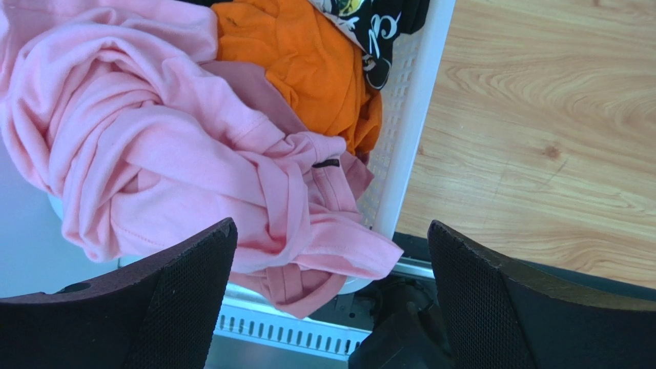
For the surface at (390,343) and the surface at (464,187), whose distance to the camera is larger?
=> The surface at (464,187)
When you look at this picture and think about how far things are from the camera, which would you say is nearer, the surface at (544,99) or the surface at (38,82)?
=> The surface at (38,82)
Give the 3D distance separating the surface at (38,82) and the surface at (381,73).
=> Approx. 21.8 centimetres
